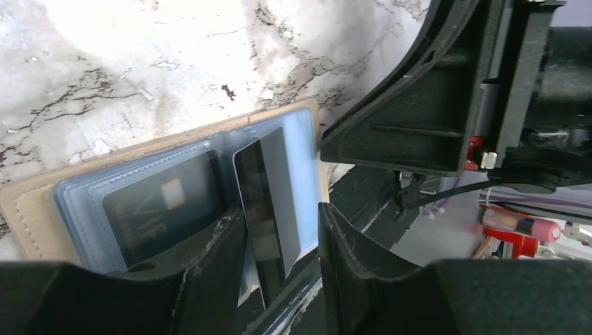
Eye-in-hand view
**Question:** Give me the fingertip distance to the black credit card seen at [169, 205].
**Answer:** 2.1 inches

